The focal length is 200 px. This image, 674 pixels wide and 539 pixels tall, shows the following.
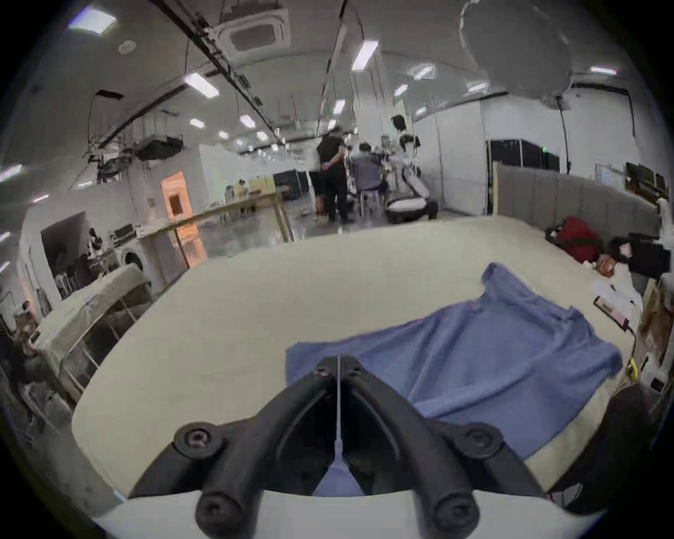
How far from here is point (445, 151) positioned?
102.48 inches

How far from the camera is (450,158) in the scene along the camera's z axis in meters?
2.551

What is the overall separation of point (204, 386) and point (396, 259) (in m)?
0.662

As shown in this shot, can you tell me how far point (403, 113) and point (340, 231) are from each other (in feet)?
8.145

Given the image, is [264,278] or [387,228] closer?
[264,278]

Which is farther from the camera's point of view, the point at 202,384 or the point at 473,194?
the point at 473,194

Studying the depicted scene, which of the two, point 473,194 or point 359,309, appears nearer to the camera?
point 359,309

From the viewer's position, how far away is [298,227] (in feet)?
11.623

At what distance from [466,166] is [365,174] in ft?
5.140

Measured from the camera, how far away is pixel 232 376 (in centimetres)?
31.9

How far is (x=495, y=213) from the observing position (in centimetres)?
108.0

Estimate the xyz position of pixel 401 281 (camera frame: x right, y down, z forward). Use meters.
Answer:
(0.181, 0.031, 0.540)

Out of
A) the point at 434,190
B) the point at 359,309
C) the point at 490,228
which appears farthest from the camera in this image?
the point at 434,190

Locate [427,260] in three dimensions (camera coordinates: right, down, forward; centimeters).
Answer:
(30.3, -3.3, 63.2)

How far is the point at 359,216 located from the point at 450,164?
1.862 m

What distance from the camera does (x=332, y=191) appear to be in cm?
289.0

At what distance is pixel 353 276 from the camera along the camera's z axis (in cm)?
60.9

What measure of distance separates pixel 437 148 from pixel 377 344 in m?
3.705

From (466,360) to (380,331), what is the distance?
0.172 metres

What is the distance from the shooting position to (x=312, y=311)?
48.0cm

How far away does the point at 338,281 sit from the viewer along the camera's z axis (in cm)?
59.5

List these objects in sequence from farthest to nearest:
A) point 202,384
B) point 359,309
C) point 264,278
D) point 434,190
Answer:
point 434,190 → point 264,278 → point 359,309 → point 202,384

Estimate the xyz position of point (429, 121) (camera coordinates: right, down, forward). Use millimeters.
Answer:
(1634, -2656, 2657)
